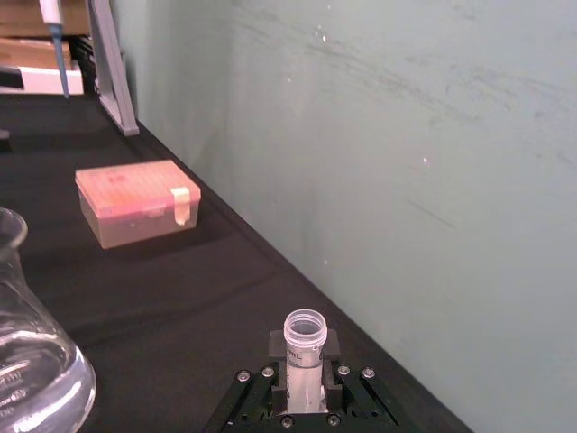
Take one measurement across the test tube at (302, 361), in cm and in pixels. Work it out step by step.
True span ≈ 1.5 cm
Endpoints: (287, 361), (322, 361)
Span in pixels = 322 - 287 = 35 px
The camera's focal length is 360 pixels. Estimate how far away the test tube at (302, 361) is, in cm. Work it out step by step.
Depth = focal length × true span / span in pixels = 360 × 1.5 / 35 = 15.4 cm
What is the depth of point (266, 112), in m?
0.93
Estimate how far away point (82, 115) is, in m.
0.64
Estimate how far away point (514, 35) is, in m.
0.50
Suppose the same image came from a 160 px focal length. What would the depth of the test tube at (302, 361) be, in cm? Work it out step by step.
Depth = focal length × true span / span in pixels = 160 × 1.5 / 35 = 6.9 cm
